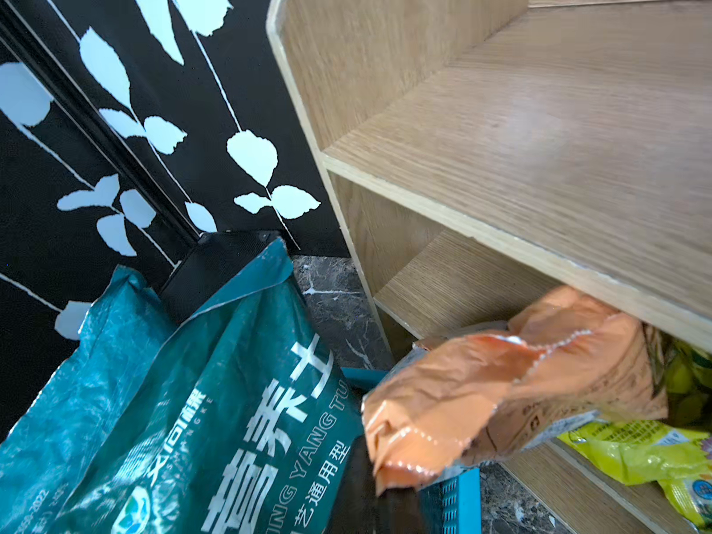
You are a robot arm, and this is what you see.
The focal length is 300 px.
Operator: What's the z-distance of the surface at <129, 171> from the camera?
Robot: 64.5 cm.
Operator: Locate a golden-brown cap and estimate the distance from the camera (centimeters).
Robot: Golden-brown cap not found.
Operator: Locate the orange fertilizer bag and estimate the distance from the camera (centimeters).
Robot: <503, 384>, 8.0 cm
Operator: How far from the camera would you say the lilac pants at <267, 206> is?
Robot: Can't see any lilac pants.
